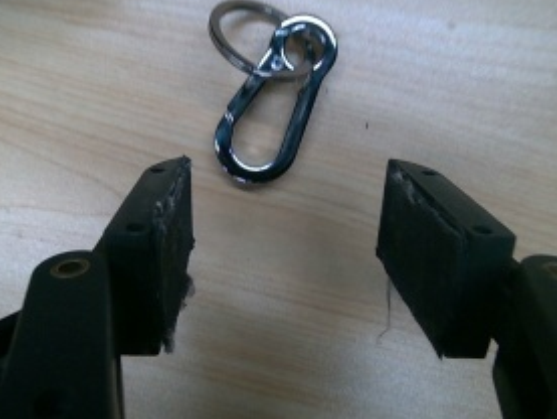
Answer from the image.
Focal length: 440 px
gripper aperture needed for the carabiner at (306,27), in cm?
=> 2 cm
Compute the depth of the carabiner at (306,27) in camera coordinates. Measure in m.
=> 0.12 m
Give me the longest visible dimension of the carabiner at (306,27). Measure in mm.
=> 51 mm
